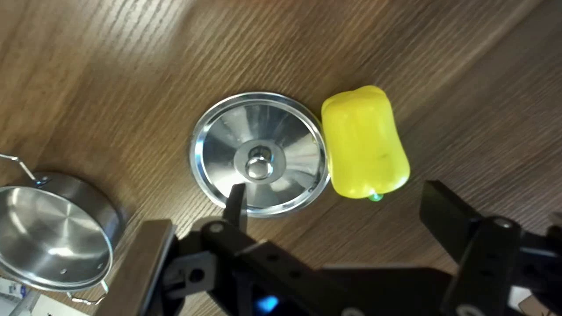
- What's the overall length of the yellow bell pepper? Give it in centimeters.
- 6.5 cm.
- Which is more close to camera, the metal lid or the silver pot?
- The metal lid is closer to the camera.
- Is the yellow bell pepper more than 8 cm wide, edge to edge? Return a boolean.
- false
- How far into the scene is the yellow bell pepper, counting from the camera? Give it in centimeters.
- It's roughly 18.4 cm from the lens.
